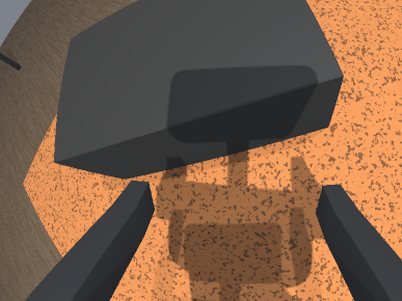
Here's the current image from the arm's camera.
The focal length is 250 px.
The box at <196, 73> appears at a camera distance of 0.119 metres.
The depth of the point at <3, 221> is 1.779 metres.
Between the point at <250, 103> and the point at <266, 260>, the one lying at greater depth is the point at <266, 260>.
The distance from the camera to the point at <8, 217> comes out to 1.743 metres.
